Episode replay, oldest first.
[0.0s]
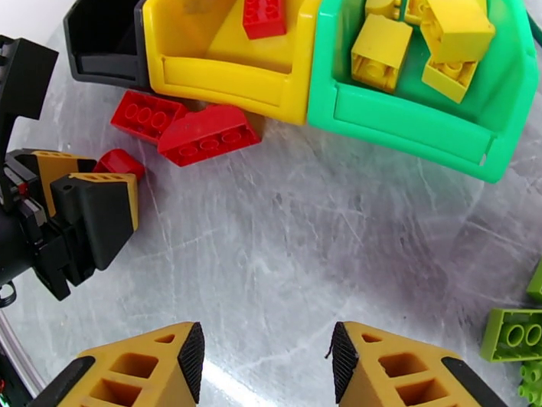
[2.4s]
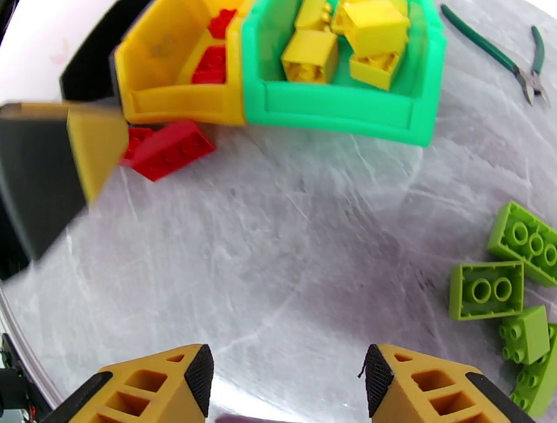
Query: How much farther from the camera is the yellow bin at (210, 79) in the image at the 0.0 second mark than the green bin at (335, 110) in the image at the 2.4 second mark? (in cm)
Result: 3.2 centimetres
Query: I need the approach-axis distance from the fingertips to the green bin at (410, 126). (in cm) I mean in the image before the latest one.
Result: 9.5 centimetres
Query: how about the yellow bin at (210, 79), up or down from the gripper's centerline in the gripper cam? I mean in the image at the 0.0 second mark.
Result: up
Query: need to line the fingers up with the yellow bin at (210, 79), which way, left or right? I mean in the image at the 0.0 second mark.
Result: left
